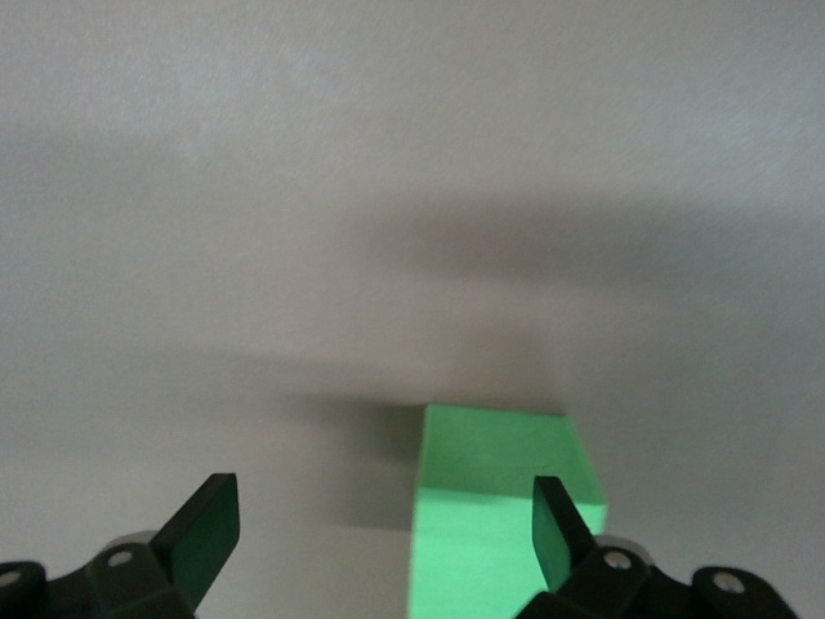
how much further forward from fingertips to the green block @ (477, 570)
6 mm.

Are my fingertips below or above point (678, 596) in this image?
Above.

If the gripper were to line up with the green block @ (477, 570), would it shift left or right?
Right.

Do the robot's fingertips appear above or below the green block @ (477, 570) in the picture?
Above.

